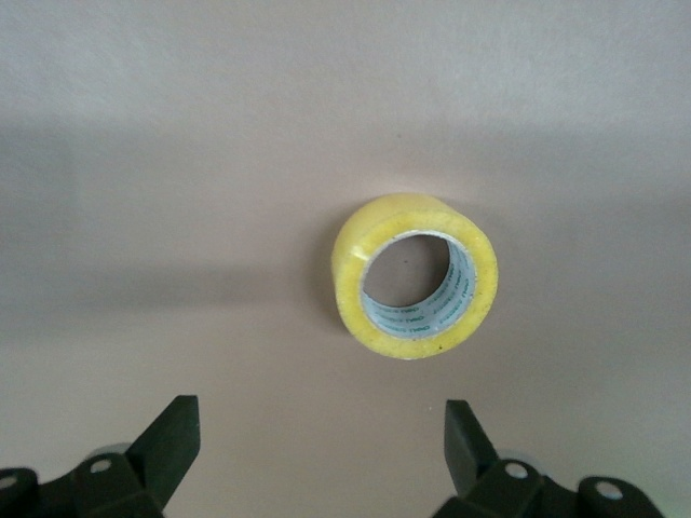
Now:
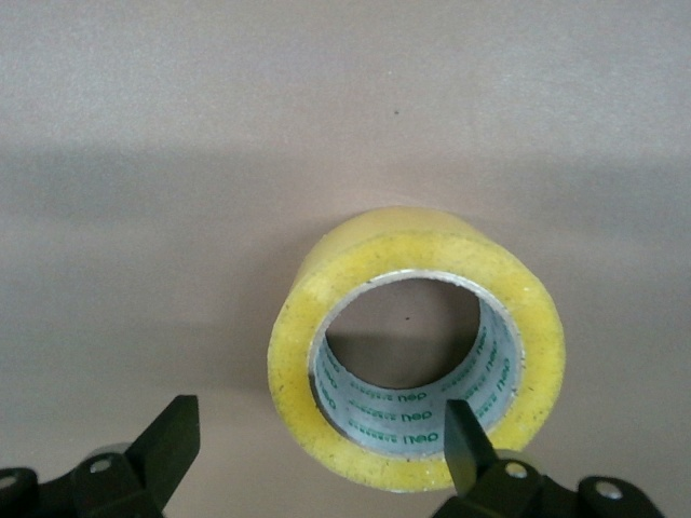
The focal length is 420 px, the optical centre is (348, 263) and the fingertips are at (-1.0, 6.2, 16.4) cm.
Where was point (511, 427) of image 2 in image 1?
[470, 316]
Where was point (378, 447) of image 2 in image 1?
[396, 334]
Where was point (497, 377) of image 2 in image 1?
[461, 290]
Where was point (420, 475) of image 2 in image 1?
[420, 348]
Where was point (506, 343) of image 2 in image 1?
[466, 270]
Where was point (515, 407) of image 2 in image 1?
[472, 304]
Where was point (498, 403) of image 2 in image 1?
[463, 303]
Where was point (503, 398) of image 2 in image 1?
[465, 300]
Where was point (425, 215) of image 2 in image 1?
[420, 198]
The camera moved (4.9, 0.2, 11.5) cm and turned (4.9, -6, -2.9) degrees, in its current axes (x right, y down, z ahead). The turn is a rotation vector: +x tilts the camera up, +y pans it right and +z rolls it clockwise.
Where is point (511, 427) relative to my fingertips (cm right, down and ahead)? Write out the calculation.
In image 1: (470, 316)
Lens distortion: small
Corrected for the turn = (470, 316) rotated by (-4.9, 6, 2.9) degrees = (518, 363)
Parallax in y = 363 - 427 = -64 px
Pixels from centre = 363 - 263 = 100 px
Depth = (focal length * move down - pixels from centre * move ahead) / parallax = (420 * 0.2 - 100 * 11.5) / (-64) = (84 - 1150) / (-64) = -1066 / (-64) = 16.7 cm
Right of the camera = (x - centre x) * depth / focal length = (511 - 348) * 16.7 / 420 = 6.5 cm
Down from the camera = (y - centre y) * depth / focal length = (427 - 263) * 16.7 / 420 = 6.5 cm
Offset = (right, down, depth) - fingertips = (6.5, 6.5, 16.7) - (-1.0, 6.2, 16.4) = (7.5, 0.3, 0.3) cm
Between the fingers? no
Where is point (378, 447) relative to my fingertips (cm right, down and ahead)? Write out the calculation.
In image 1: (396, 334)
Lens distortion: small
Corrected for the turn = (396, 334) rotated by (-4.9, 6, 2.9) degrees = (438, 377)
Parallax in y = 377 - 447 = -70 px
Pixels from centre = 377 - 263 = 114 px
Depth = (focal length * move down - pixels from centre * move ahead) / parallax = (420 * 0.2 - 114 * 11.5) / (-70) = (84 - 1311) / (-70) = -1227 / (-70) = 17.5 cm
Right of the camera = (x - centre x) * depth / focal length = (378 - 348) * 17.5 / 420 = 1.2 cm
Down from the camera = (y - centre y) * depth / focal length = (447 - 263) * 17.5 / 420 = 7.7 cm
Offset = (right, down, depth) - fingertips = (1.2, 7.7, 17.5) - (-1.0, 6.2, 16.4) = (2.2, 1.5, 1.1) cm
Between the fingers? maybe
